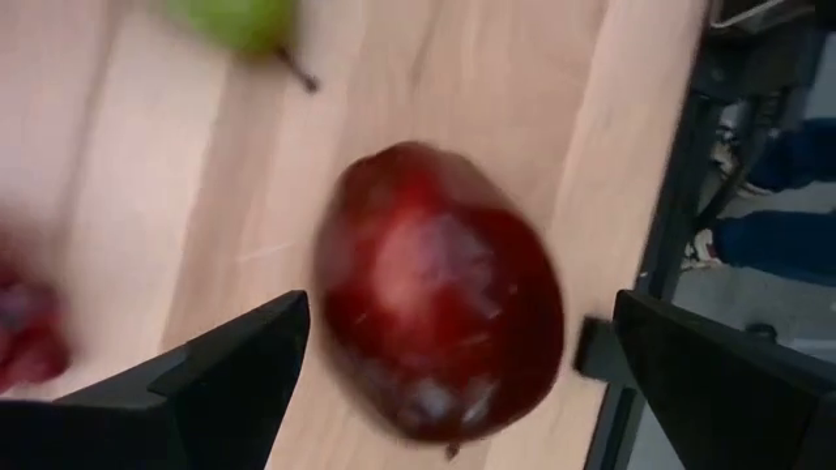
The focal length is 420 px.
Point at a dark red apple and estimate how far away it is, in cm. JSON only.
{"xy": [436, 282], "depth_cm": 10.4}
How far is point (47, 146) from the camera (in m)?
0.156
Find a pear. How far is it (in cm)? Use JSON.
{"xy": [251, 25], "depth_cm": 13.9}
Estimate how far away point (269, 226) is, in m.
0.167
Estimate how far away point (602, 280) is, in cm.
18.4
